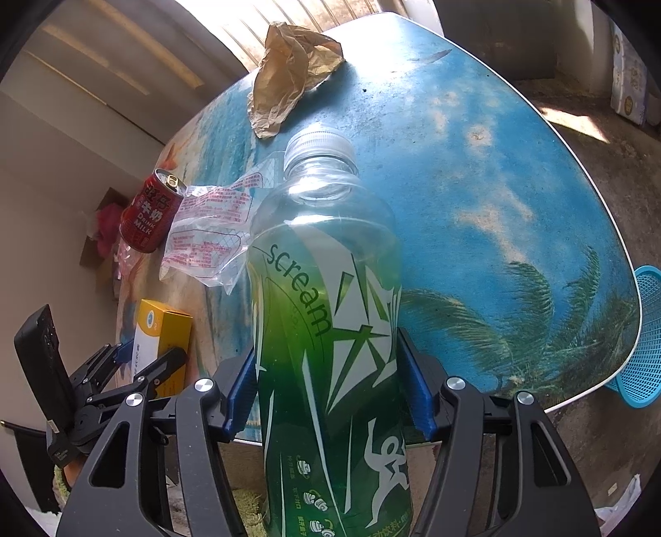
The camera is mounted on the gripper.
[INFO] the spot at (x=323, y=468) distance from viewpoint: 0.069 metres
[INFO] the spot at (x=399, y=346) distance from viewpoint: 0.101 metres
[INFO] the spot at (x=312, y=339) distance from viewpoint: 0.083 metres
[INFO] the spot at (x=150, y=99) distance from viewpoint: 0.765 metres
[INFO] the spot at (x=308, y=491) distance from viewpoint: 0.066 metres
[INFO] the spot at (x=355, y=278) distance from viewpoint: 0.088 metres
